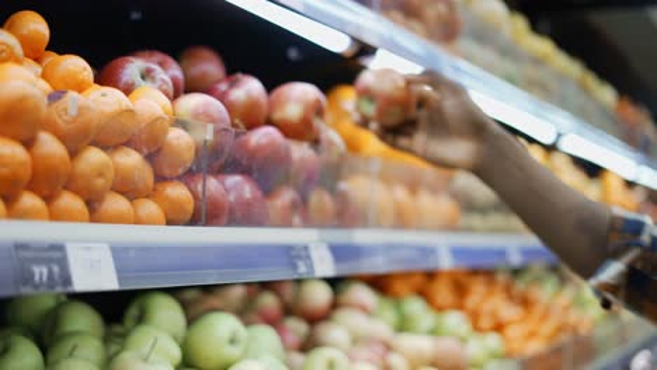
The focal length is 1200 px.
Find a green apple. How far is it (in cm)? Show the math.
Pixel: (72, 321)
Edge pixels: (44, 325), (101, 317)
Apparent size = √((101 - 44)² + (325 - 317)²) = 58 px
Physical size ≈ 7.1 cm
Distance = focal length · physical size / apparent size = 1200 · 7.1 / 58 = 146.9 cm
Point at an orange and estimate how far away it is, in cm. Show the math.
Pixel: (48, 164)
Edge pixels: (48, 132), (48, 196)
Apparent size = 196 - 132 = 64 px
Physical size ≈ 6.5 cm
Distance = focal length · physical size / apparent size = 1200 · 6.5 / 64 = 121.9 cm
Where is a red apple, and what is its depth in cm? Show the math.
Pixel: (135, 76)
Edge pixels: (101, 70), (171, 83)
Apparent size = √((171 - 101)² + (83 - 70)²) = 71 px
Physical size ≈ 8.5 cm
Distance = focal length · physical size / apparent size = 1200 · 8.5 / 71 = 143.7 cm
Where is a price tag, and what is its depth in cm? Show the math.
Pixel: (42, 268)
Edge pixels: (14, 255), (72, 283)
Apparent size = √((72 - 14)² + (283 - 255)²) = 64 px
Physical size ≈ 6.0 cm
Distance = focal length · physical size / apparent size = 1200 · 6.0 / 64 = 112.5 cm
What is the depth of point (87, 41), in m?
1.640
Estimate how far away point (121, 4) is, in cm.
163.5
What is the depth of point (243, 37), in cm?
188.1
